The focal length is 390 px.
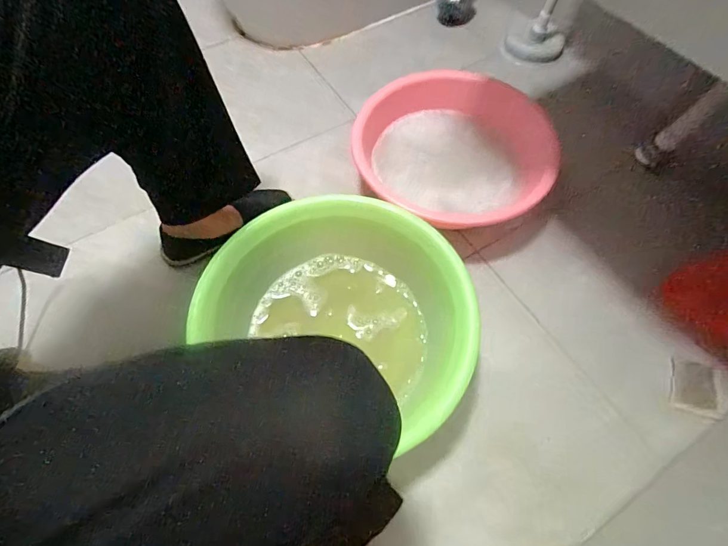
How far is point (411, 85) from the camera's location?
76.9 centimetres

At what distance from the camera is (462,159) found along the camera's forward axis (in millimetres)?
766

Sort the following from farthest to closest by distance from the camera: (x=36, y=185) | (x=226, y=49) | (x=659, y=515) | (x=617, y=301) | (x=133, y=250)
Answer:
1. (x=226, y=49)
2. (x=133, y=250)
3. (x=617, y=301)
4. (x=659, y=515)
5. (x=36, y=185)

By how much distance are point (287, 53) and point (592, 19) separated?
2.369ft

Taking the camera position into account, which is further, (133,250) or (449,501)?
(133,250)

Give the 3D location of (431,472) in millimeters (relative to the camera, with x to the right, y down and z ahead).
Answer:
(91, 271, 522)

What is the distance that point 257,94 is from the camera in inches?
34.67

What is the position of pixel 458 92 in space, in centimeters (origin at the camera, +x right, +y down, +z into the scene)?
(18.8, -36.0, 76.7)

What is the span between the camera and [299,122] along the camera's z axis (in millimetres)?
845

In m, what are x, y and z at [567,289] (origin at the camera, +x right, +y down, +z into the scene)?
(0.338, 0.028, 0.641)

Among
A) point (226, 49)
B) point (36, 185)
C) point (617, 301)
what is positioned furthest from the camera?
point (226, 49)

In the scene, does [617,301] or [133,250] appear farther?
[133,250]

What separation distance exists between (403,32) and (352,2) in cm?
37.2

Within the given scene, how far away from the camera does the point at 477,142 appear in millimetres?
792

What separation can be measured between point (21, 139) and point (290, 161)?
1.538 ft

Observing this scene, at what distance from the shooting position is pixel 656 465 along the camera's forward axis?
53.0 cm

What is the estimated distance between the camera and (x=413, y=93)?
779mm

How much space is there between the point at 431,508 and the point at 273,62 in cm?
97.9

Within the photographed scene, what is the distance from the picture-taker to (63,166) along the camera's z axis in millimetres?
415

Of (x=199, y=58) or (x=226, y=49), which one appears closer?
(x=199, y=58)

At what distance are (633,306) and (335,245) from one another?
49.7cm

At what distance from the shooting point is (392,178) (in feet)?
2.383

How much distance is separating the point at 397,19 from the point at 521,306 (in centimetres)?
88.8
